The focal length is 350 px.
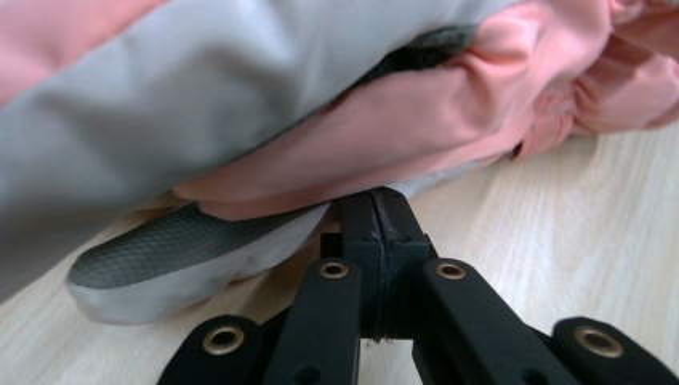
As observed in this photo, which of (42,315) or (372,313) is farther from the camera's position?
(42,315)

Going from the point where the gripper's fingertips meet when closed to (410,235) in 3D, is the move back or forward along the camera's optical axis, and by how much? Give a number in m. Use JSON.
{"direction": "back", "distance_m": 0.036}

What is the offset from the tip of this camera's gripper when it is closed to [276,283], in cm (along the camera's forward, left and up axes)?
(0.0, 3.0, -2.2)

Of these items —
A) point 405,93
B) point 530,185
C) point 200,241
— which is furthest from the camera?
point 530,185

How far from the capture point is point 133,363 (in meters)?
0.100

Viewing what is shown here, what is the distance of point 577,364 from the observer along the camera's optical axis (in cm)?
5.3

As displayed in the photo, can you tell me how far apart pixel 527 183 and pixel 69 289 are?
0.150 metres

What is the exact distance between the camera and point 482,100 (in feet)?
0.245

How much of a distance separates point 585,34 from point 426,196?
67mm

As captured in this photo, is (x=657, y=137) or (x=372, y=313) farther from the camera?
(x=657, y=137)

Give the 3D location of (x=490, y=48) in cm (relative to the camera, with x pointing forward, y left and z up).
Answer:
(7.1, -3.1, 3.0)

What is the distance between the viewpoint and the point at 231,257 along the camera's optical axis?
92 mm

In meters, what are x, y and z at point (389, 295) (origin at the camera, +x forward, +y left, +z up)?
(0.077, -0.011, -0.023)

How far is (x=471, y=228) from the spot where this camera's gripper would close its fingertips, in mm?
41

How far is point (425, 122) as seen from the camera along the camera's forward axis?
0.275 feet

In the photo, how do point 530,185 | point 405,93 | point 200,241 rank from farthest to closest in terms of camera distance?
point 530,185, point 200,241, point 405,93

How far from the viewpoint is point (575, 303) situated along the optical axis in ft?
0.386

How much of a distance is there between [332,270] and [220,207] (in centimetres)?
3.6

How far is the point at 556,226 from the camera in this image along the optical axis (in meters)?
0.129

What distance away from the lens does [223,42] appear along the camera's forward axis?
1.91 inches

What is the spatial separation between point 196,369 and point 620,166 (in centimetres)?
17.1

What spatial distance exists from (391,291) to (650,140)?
0.152 meters

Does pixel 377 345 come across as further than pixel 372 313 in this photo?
Yes

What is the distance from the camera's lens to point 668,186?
14.1cm

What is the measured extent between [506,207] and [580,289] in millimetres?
36

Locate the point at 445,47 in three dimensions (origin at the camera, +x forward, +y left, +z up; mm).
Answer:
(70, -21, 29)

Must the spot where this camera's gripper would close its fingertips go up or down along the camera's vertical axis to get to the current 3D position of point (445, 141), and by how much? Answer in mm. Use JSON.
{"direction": "up", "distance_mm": 21}
